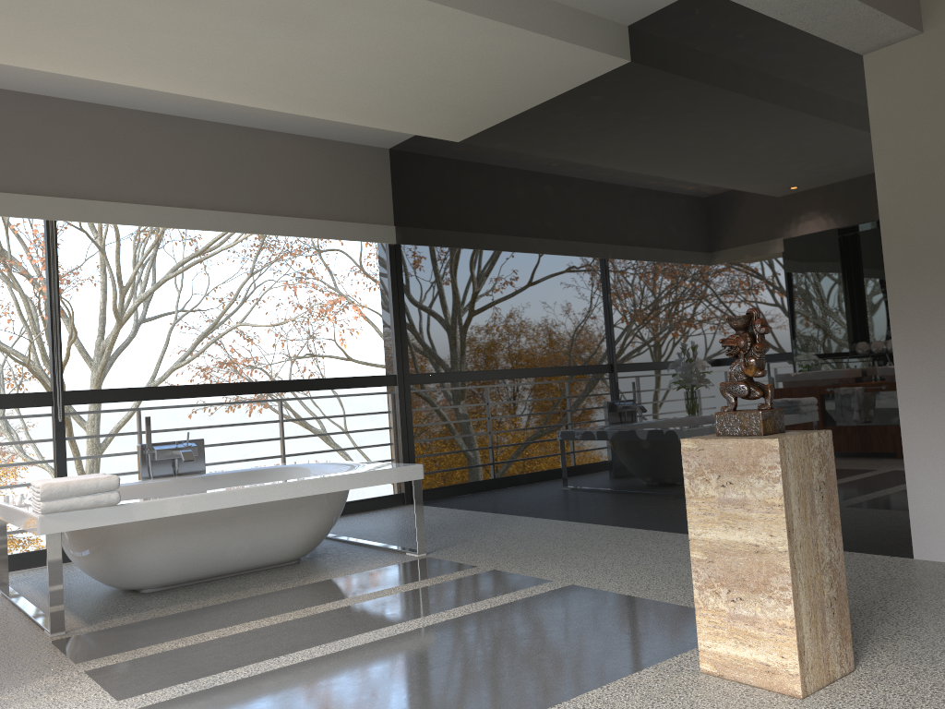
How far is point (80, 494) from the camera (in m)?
3.534
